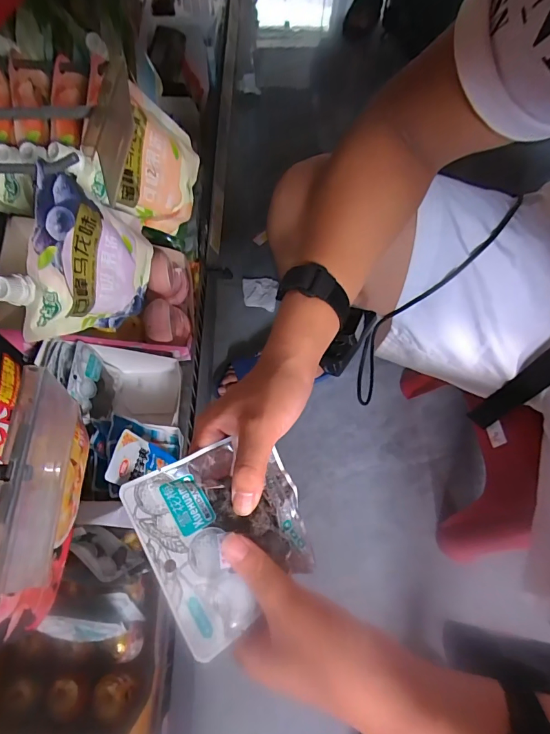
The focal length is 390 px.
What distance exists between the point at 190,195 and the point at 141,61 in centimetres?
17.5

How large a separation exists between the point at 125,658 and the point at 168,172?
559 mm

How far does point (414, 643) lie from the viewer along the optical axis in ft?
2.014

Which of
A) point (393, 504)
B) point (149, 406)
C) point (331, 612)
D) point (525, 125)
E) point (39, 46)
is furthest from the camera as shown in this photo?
point (393, 504)

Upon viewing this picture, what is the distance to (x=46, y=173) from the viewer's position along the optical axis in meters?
0.260

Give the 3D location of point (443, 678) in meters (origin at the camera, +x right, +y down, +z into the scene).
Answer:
(0.101, 0.190, 0.239)

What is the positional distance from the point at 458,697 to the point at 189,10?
1.274 meters

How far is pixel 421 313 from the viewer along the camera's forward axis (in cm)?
48.3

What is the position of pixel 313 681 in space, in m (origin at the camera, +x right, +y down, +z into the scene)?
(0.021, 0.181, 0.219)

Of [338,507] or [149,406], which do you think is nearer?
[149,406]

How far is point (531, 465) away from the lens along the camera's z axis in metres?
0.597

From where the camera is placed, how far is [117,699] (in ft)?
1.380

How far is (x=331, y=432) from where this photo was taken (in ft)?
2.778

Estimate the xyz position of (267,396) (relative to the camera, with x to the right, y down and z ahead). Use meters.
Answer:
(-0.006, 0.022, 0.291)

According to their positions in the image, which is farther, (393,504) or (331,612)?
(393,504)

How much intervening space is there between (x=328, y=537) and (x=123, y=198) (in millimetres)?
638

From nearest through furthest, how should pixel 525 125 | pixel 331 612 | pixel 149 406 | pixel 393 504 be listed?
pixel 331 612, pixel 525 125, pixel 149 406, pixel 393 504

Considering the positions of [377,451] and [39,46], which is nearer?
[39,46]

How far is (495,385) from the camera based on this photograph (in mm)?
533

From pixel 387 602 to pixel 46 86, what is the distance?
82.0cm

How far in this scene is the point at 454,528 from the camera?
2.124 feet

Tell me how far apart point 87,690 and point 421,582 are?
0.530 metres

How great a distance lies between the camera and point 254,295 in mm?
966
